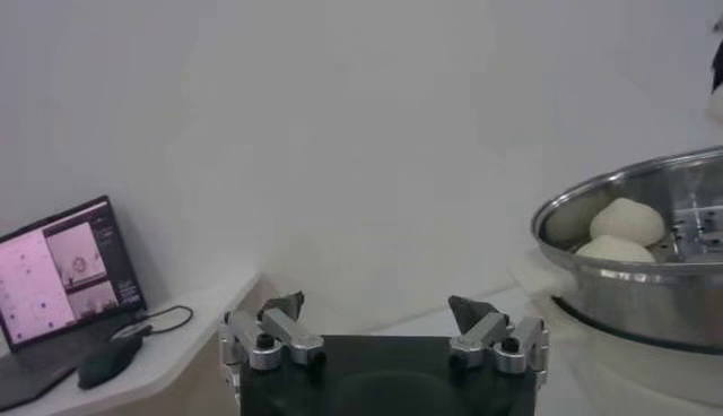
(1) Work out how far pixel (660, 140) is from the camera's viewpoint. Answer in a sentence.
Solution: Measured from the camera, pixel (660, 140) is 62.9 cm away.
(2) What is the distance between the camera and pixel (63, 55)? Answer in a sentence.
Solution: The z-distance from the camera to pixel (63, 55) is 74.1 cm.
(3) How distant is pixel (682, 111) from pixel (31, 51)? Answer in a sentence.
Solution: From pixel (31, 51) to pixel (682, 111) it is 122.4 cm.
(4) From the viewpoint of this shot, is pixel (31, 51) under 110 cm away? Answer yes or no.
Solution: yes
(5) If I'm looking through this camera, how far away is pixel (407, 42)? Answer in a sentence.
Solution: Pixel (407, 42) lies at roughly 65.7 cm from the camera.
